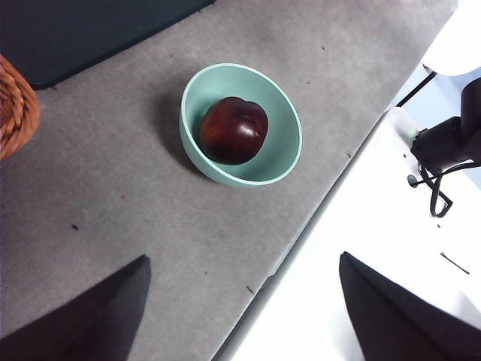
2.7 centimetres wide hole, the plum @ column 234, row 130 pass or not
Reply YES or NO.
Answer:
NO.
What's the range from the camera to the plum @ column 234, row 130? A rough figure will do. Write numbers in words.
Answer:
Thirty centimetres.
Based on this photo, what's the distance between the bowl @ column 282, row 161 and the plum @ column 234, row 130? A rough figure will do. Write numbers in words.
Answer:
Six centimetres.
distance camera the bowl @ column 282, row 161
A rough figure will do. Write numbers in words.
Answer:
Thirty-three centimetres.
